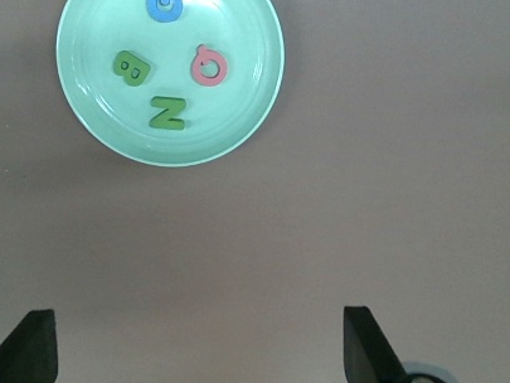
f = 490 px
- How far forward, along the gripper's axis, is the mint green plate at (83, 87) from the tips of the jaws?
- 11.3 inches
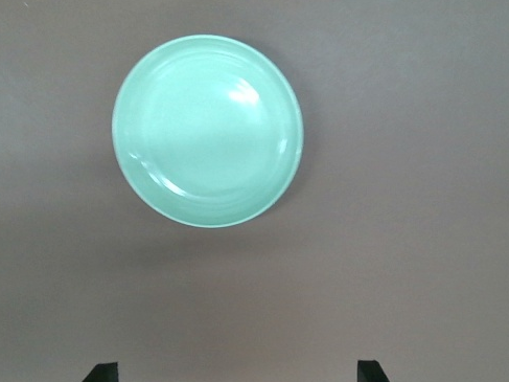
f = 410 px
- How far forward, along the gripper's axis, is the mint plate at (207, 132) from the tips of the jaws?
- 11.5 inches
